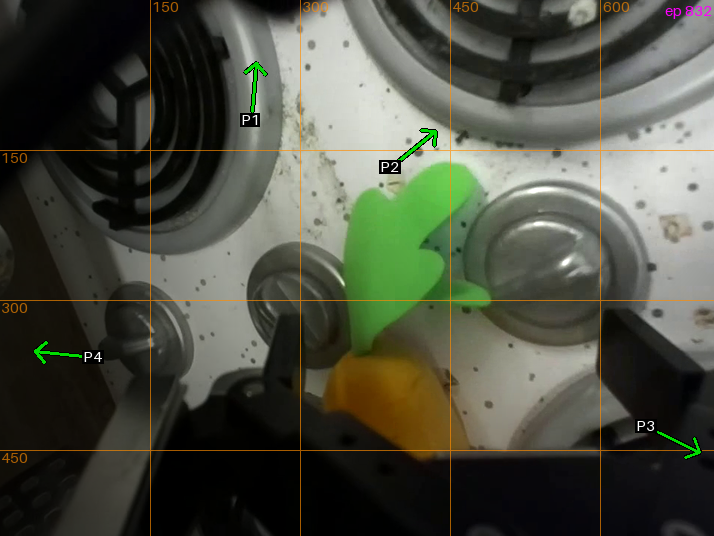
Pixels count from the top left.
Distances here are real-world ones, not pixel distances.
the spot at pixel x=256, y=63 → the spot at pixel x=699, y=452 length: 0.172 m
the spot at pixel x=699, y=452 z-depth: 0.082 m
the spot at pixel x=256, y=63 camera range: 0.192 m
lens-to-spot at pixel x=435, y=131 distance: 0.176 m
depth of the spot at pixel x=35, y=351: 0.275 m
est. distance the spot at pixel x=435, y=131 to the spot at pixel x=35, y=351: 0.229 m
